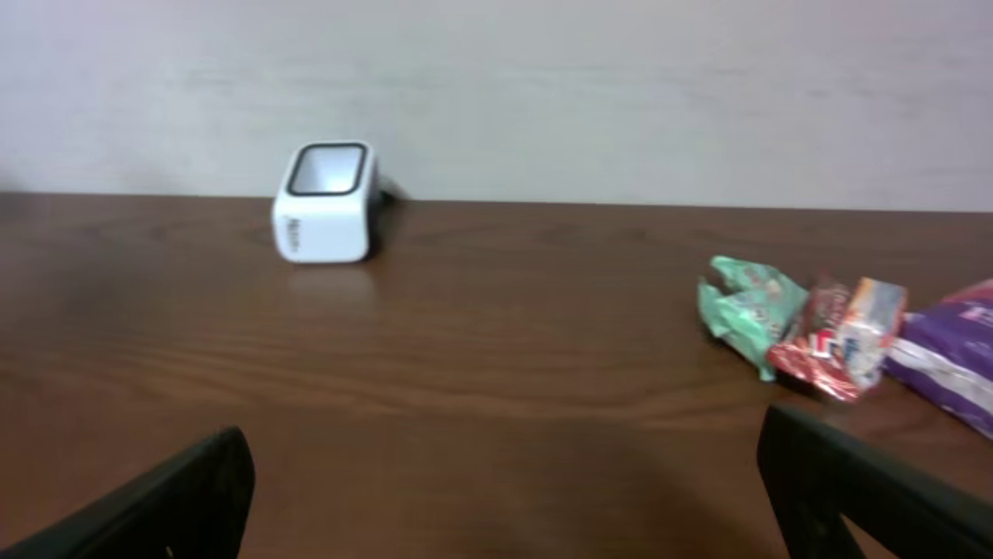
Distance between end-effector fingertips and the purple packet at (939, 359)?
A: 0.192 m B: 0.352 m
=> B
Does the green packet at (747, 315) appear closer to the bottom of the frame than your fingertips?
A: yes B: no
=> B
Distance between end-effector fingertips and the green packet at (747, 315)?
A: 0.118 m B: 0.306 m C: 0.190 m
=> B
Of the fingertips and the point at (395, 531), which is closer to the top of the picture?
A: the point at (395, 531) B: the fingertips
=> B
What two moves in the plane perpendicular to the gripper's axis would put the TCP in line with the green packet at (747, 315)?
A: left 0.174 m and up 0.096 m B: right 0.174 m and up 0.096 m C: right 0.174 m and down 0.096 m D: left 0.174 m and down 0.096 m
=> C
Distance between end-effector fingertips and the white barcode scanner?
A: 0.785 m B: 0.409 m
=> B
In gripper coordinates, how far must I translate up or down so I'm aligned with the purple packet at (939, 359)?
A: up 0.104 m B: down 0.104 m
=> B
